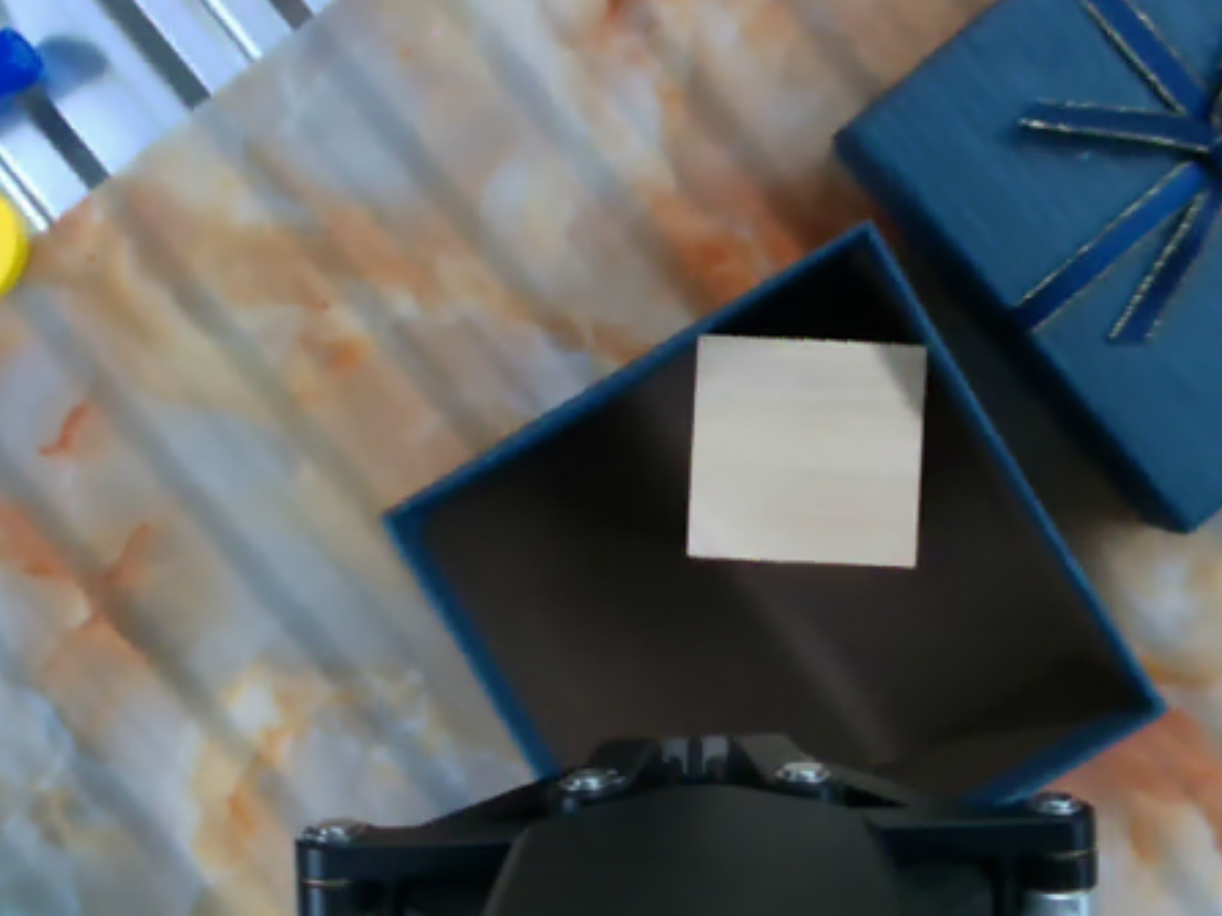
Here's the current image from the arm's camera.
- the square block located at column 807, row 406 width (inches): 2
